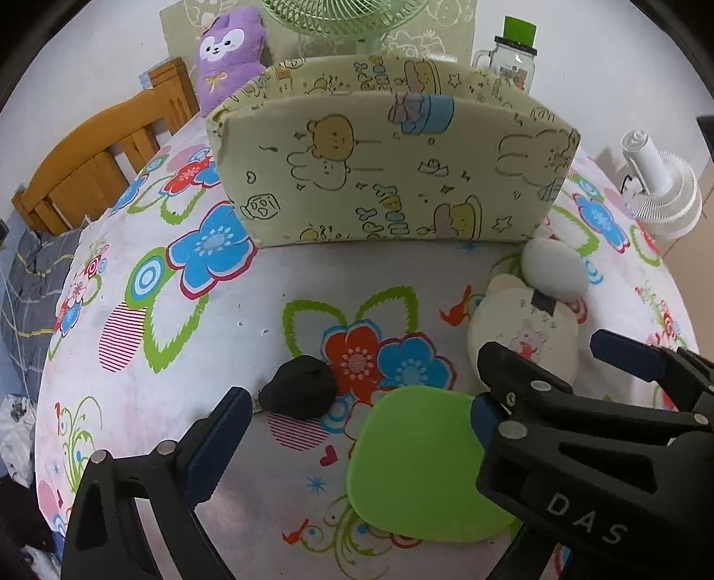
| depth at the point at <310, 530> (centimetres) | 9.1 |
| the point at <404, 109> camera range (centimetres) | 9.7 |
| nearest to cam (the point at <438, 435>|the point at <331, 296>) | point at <438, 435> |
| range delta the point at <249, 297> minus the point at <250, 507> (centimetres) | 6.4 |
